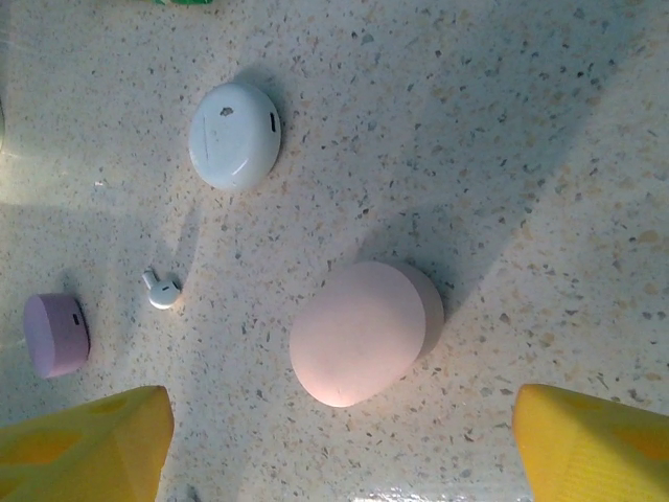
Operator: in this photo, which way does the pink case @ 361,332 have to slide to end up at the white earbud: right or left?
Robot: Left.
Operator: Depth from the camera, the white earbud as reference: is the pink case @ 361,332 farther or closer?
Robot: Closer.
